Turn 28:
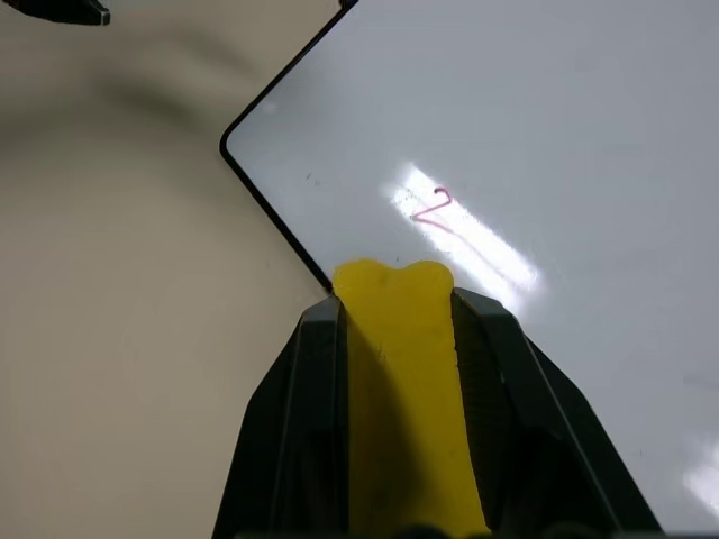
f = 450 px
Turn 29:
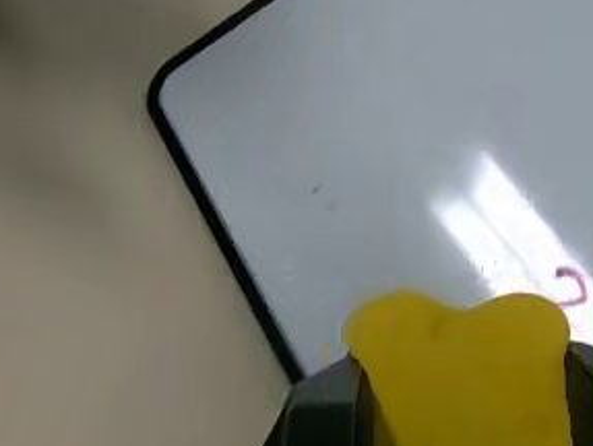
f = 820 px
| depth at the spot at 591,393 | 84mm |
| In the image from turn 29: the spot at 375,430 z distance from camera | 94mm |
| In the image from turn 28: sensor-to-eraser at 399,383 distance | 92mm |
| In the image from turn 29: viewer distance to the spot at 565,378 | 94mm |
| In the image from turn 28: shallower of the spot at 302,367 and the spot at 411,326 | The spot at 302,367 |
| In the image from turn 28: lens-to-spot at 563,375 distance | 69mm |
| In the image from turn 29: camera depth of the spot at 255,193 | 220mm |
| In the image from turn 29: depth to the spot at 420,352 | 98mm |
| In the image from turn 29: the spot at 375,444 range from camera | 94mm |
